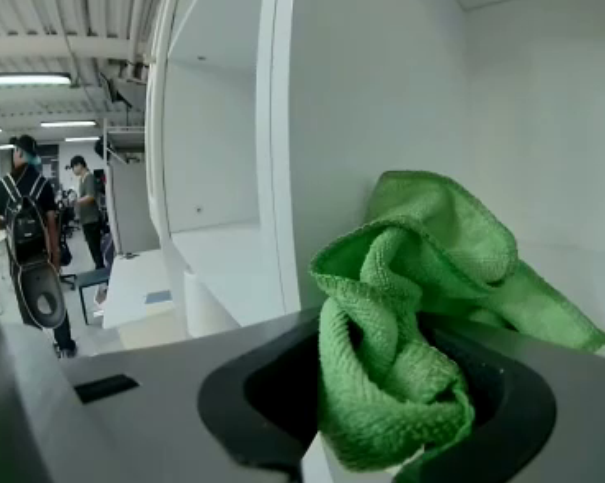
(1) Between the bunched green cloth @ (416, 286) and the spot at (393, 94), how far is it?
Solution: 118 millimetres
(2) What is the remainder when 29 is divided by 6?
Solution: The remainder is 5.
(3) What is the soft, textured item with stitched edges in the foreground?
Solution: It is a green cloth.
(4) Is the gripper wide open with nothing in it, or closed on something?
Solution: The gripper appears to be closed on something.
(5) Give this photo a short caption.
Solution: Green cloth held by a gripper beside white shelves
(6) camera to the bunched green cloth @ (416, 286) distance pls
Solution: 94 millimetres
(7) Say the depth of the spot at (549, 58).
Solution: 118 millimetres
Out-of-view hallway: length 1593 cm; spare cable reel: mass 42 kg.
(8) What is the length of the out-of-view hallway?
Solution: 1593 cm
